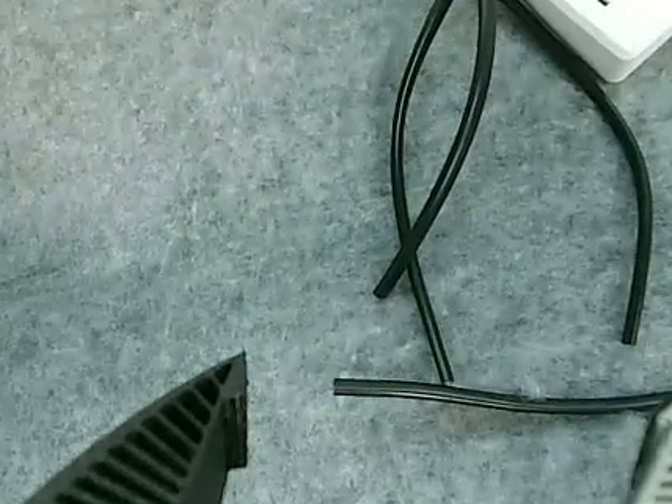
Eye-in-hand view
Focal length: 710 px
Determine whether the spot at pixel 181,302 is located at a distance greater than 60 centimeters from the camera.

no

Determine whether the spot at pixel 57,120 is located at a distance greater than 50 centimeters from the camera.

no

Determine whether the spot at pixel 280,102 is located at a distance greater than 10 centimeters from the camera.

yes

